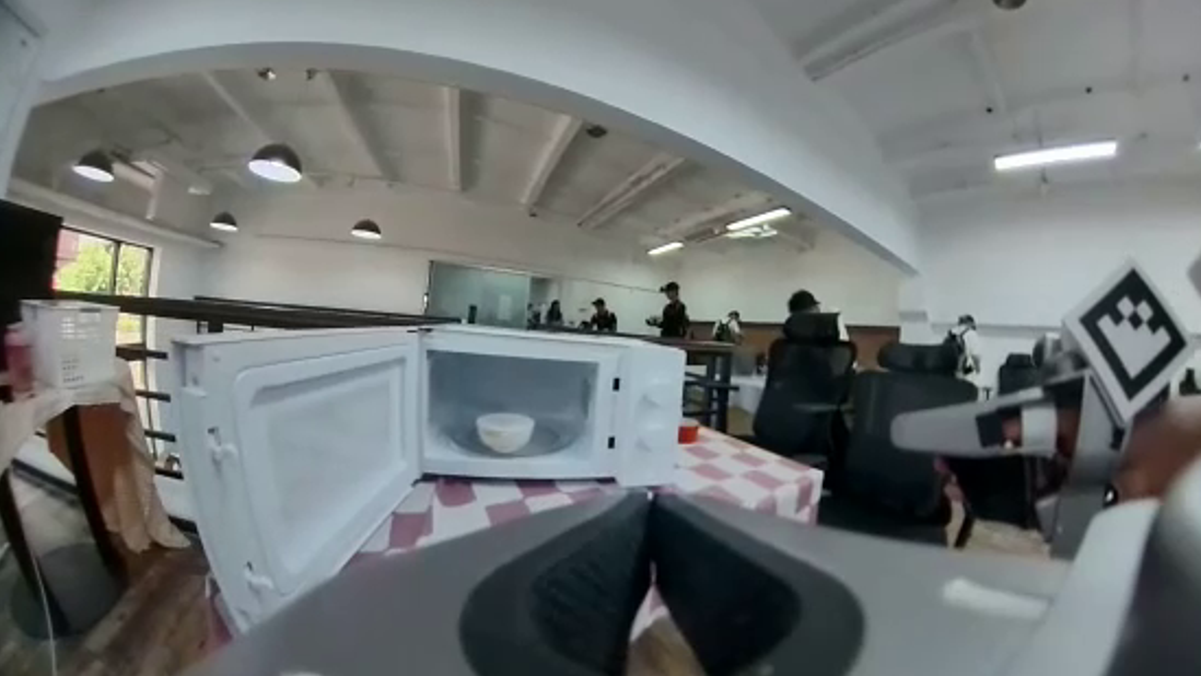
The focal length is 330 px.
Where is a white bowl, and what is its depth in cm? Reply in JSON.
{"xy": [506, 432], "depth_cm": 51.5}
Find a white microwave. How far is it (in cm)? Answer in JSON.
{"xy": [648, 399], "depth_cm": 54.3}
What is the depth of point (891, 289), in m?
4.246
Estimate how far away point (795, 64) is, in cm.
222.3
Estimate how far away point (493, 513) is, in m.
0.412
